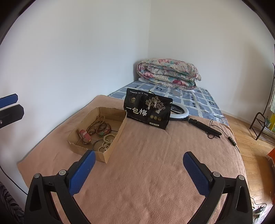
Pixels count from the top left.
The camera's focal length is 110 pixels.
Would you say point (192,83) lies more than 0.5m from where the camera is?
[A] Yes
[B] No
A
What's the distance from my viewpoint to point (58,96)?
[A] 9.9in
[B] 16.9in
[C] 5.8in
B
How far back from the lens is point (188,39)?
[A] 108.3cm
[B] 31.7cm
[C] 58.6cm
A
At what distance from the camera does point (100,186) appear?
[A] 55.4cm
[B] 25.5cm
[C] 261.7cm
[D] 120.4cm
B
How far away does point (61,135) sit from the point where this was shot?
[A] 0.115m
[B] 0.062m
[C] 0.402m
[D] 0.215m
C
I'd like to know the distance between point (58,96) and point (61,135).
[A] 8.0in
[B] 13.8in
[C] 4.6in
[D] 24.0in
A
